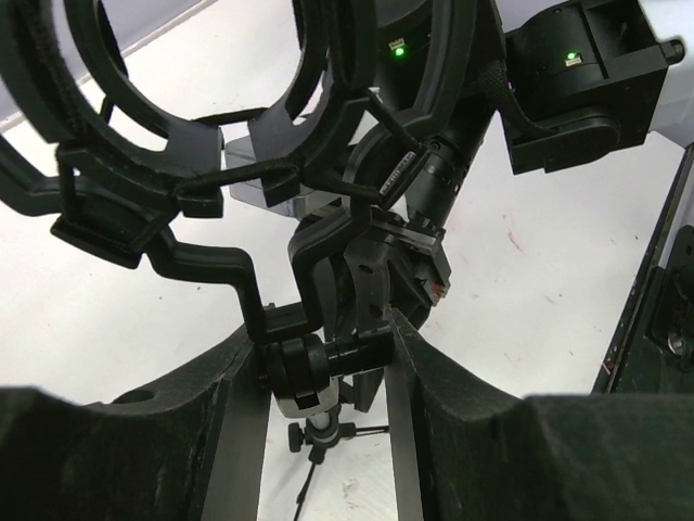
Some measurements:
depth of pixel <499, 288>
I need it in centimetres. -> Approximately 50.2 cm
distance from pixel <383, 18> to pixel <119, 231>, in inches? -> Approximately 6.0 in
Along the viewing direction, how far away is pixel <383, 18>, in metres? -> Approximately 0.181 m
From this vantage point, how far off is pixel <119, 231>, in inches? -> Approximately 3.3 in
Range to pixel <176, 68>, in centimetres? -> Approximately 56.0 cm
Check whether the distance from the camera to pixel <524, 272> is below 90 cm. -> Yes
